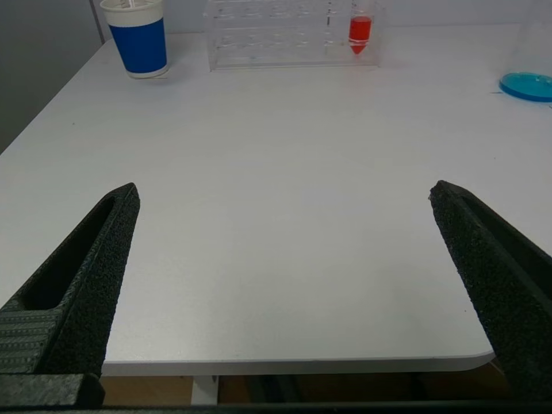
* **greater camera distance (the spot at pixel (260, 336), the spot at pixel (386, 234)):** The spot at pixel (386, 234)
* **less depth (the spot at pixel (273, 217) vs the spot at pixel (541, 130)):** The spot at pixel (273, 217)
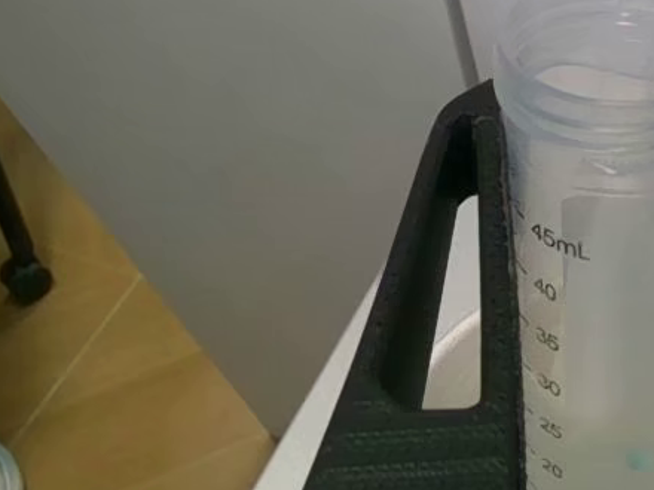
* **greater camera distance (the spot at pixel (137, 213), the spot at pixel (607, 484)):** The spot at pixel (137, 213)
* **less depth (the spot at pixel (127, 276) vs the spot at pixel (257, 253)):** The spot at pixel (257, 253)
